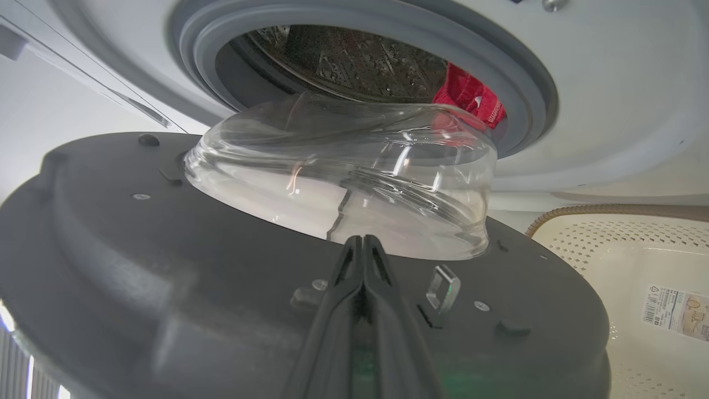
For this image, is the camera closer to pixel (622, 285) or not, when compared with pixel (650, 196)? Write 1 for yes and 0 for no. 0
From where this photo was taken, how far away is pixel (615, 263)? I'd say 39.6 cm.
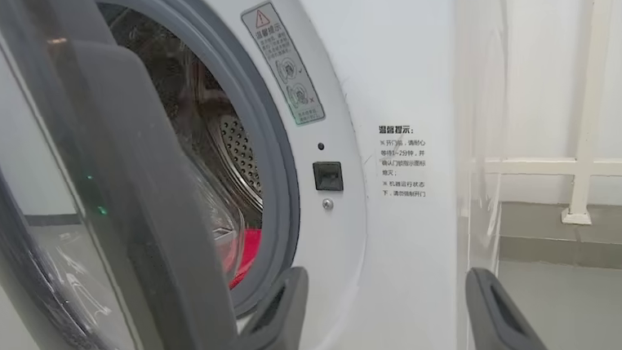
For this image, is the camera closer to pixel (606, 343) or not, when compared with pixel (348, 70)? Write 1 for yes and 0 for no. 0
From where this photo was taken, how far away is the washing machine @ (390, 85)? I'd say 23.8 cm.
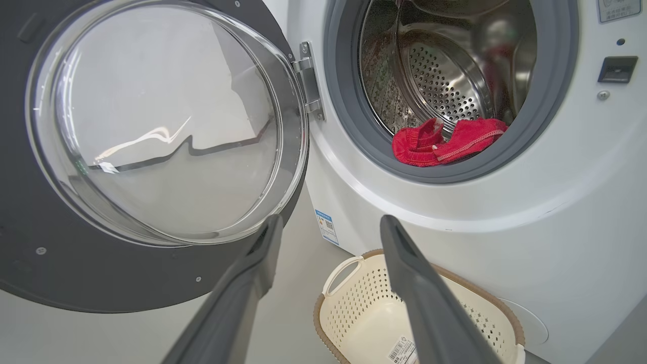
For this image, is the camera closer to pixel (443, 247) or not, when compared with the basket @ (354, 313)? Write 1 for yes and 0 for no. 1
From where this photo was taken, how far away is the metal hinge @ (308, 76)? I'd say 45.1 cm.
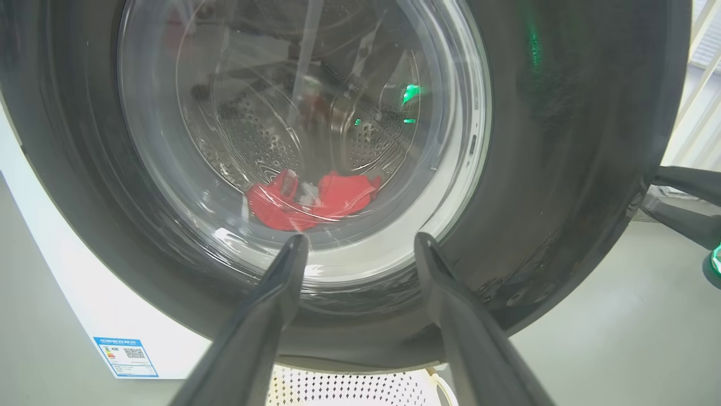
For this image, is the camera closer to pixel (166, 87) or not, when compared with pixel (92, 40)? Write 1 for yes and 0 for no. 0
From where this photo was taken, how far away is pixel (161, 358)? I'd say 40.8 cm.
